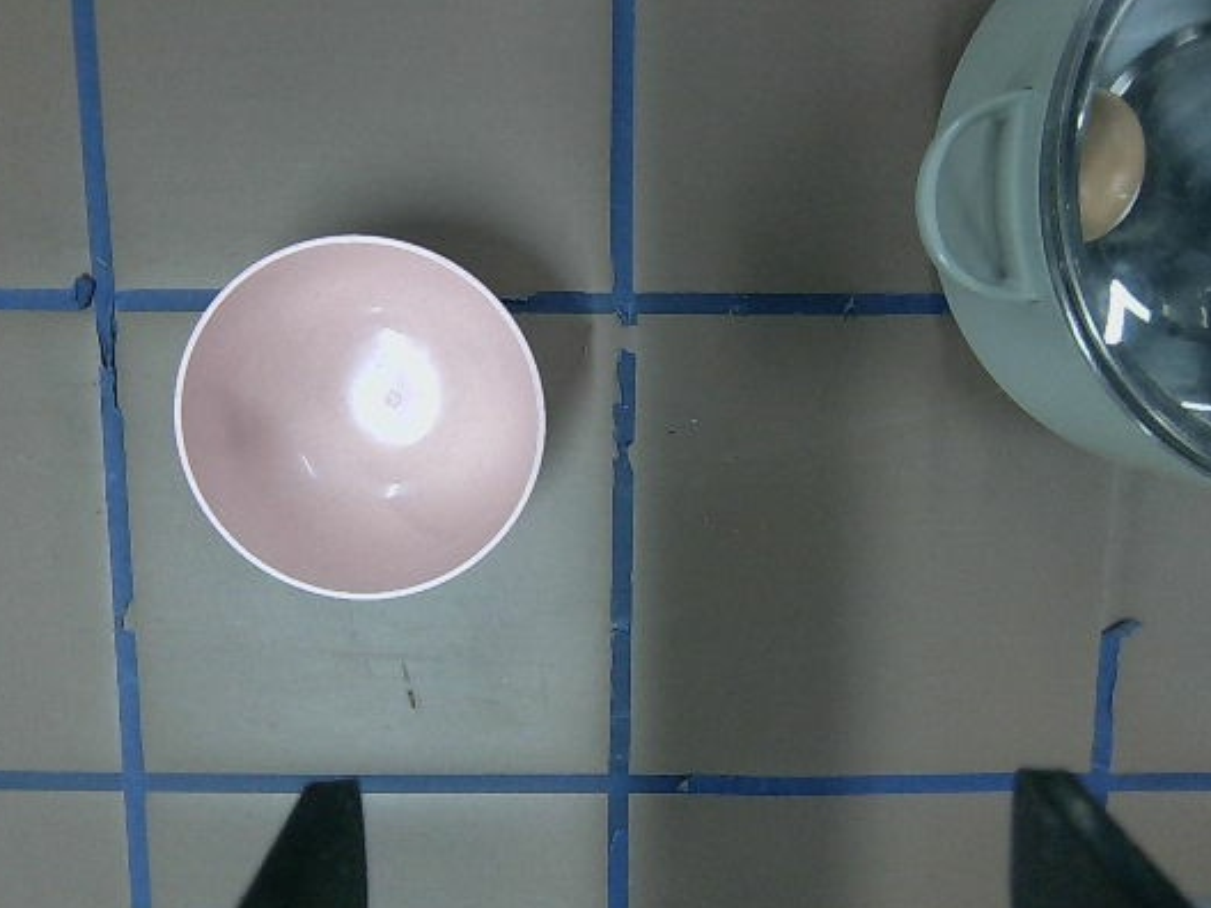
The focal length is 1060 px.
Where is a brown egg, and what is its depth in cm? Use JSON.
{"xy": [1113, 150], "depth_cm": 40.7}
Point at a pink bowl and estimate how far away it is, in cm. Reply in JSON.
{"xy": [358, 406], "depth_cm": 48.9}
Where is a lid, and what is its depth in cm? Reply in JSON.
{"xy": [1184, 122], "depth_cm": 44.5}
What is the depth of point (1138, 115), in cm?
44.6
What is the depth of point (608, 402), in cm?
49.5
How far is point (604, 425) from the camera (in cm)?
49.7
